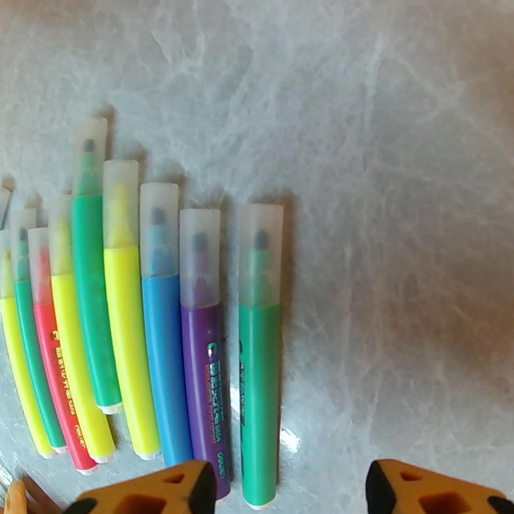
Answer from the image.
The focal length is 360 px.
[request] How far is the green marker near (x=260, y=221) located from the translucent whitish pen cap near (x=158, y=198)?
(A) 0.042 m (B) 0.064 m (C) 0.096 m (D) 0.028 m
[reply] (A) 0.042 m
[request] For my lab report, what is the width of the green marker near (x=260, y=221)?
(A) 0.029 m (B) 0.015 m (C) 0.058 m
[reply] (B) 0.015 m
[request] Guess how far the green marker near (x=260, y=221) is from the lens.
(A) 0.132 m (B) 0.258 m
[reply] (A) 0.132 m
